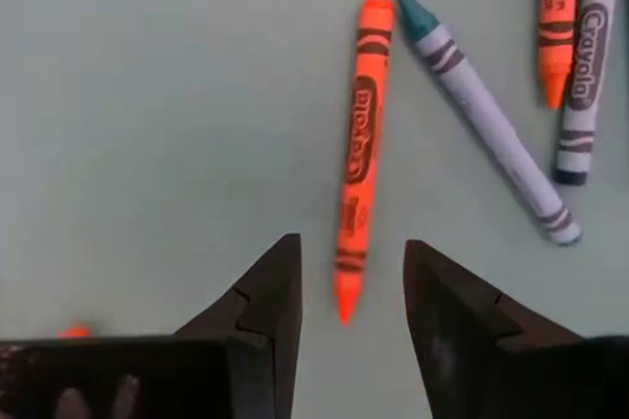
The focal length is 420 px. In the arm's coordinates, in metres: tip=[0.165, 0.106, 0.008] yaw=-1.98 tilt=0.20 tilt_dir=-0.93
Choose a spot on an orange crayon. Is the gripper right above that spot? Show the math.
Orange crayon: pixel (376, 22)
Spot straight below the gripper: (345, 240)
Error right in the picture ~ 0.008 m
Error up in the picture ~ 0.061 m
Picture right, in the arm's axes = (cos(yaw), sin(yaw)) = (cos(-1.98), sin(-1.98)) = (-0.398, -0.917)
Picture up, in the arm's axes = (-sin(yaw), cos(yaw)) = (0.917, -0.398)
Move = error right * picture right + error up * picture up = 0.008 * (-0.398, -0.917) + 0.061 * (0.917, -0.398) = (0.053, -0.032) m
Target = tip + move = (0.165, 0.106) + (0.053, -0.032) = (0.218, 0.074) m
Distance to move = sqrt(0.053**2 + (-0.032)**2) = 0.062 m
Lined up (within 0.02 m)? 0.062 >= 0.02, so no
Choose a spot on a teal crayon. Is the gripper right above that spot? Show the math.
Teal crayon: pixel (424, 31)
Spot straight below the gripper: (345, 240)
Error right in the picture ~ 0.021 m
Error up in the picture ~ 0.059 m
Picture right, in the arm's axes = (cos(yaw), sin(yaw)) = (cos(-1.98), sin(-1.98)) = (-0.398, -0.917)
Picture up, in the arm's axes = (-sin(yaw), cos(yaw)) = (0.917, -0.398)
Move = error right * picture right + error up * picture up = 0.021 * (-0.398, -0.917) + 0.059 * (0.917, -0.398) = (0.046, -0.043) m
Target = tip + move = (0.165, 0.106) + (0.046, -0.043) = (0.211, 0.063) m
Distance to move = sqrt(0.046**2 + (-0.043)**2) = 0.063 m
Lined up (within 0.02 m)? 0.063 >= 0.02, so no
